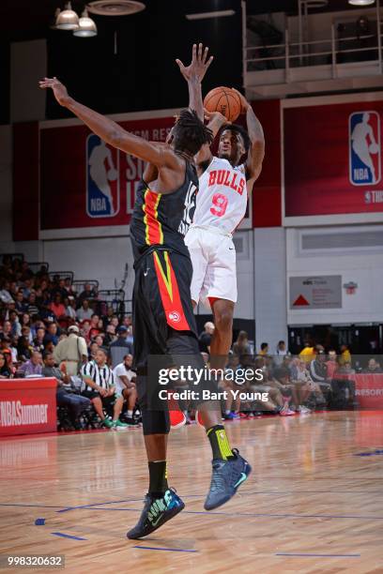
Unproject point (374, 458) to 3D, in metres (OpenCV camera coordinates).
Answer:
(1.84, 1.73, 9.60)

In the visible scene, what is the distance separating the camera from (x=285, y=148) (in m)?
26.6

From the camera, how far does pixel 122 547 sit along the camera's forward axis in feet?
15.7

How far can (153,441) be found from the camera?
17.0ft

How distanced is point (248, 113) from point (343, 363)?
48.5 feet

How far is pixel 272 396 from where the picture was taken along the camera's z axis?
1880 centimetres

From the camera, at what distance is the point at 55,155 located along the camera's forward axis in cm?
2875

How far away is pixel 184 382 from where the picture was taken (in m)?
5.12

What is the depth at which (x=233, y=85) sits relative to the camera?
1048 inches

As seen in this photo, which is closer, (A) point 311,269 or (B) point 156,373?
(B) point 156,373

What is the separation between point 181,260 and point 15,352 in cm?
1193

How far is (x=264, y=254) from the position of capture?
26.6m

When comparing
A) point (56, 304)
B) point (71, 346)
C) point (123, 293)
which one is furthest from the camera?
point (123, 293)

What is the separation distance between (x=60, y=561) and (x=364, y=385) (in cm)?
1616

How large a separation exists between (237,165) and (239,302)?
19918 mm

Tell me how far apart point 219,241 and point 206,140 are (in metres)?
1.50

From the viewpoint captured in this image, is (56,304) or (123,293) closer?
(56,304)

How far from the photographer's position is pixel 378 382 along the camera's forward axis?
65.4ft

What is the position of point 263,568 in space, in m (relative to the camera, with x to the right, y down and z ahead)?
(0.31, 1.23, 4.17)

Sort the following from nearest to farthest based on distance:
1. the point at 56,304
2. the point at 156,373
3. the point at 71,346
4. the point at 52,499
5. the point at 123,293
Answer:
the point at 156,373
the point at 52,499
the point at 71,346
the point at 56,304
the point at 123,293

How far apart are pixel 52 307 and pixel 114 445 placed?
420 inches

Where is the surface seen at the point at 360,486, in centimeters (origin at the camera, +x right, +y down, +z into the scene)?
(126, 148, 708)

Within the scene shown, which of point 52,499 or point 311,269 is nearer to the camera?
point 52,499
